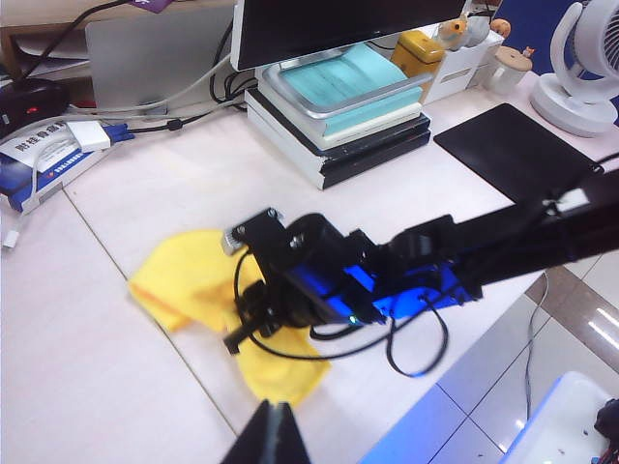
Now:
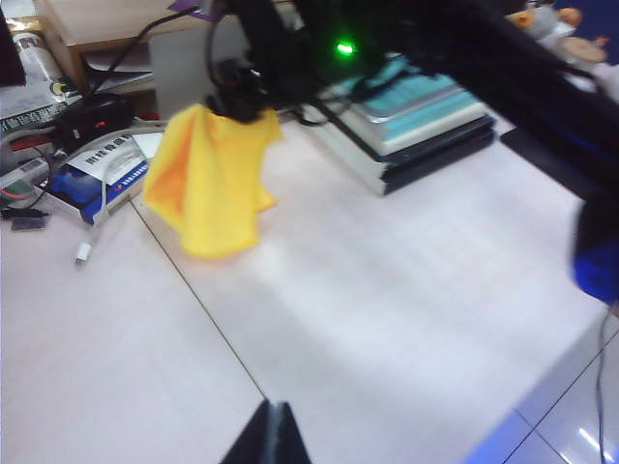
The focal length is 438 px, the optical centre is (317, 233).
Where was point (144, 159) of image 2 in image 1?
[79, 147]
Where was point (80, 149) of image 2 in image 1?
[10, 135]
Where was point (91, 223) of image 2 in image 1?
[19, 211]
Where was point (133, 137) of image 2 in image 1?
[68, 125]
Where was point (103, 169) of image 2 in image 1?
[33, 156]
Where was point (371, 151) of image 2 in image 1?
[311, 145]
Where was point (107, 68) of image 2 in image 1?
[40, 53]
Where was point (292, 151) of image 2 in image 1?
[234, 144]
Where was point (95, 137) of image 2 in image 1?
[26, 123]
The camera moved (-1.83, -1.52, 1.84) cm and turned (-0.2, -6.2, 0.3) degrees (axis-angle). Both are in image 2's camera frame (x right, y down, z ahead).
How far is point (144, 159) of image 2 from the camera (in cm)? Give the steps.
Match in image 1: (79, 147)
Lens distortion: small
With the camera's turn undone = (79, 147) rotated by (0.2, 6.2, -0.3) degrees = (137, 151)
Shift in y = 151 − 159 = -8 px, too small to triangulate
Depth by eye ≈ 62.9 cm
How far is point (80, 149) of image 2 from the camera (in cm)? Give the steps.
Match in image 1: (10, 135)
Lens distortion: small
With the camera's turn undone = (10, 135) rotated by (0.2, 6.2, -0.3) degrees = (75, 141)
Shift in y = 141 − 149 = -8 px, too small to triangulate
Depth by eye ≈ 61.9 cm
